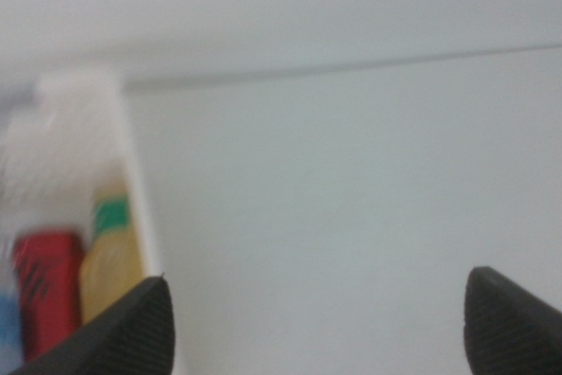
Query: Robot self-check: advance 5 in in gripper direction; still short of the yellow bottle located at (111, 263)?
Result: yes
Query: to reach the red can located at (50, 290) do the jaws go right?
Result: no
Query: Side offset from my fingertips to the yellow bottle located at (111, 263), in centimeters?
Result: 15.9 cm to the left
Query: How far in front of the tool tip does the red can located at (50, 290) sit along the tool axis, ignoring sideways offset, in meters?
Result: ~0.220 m
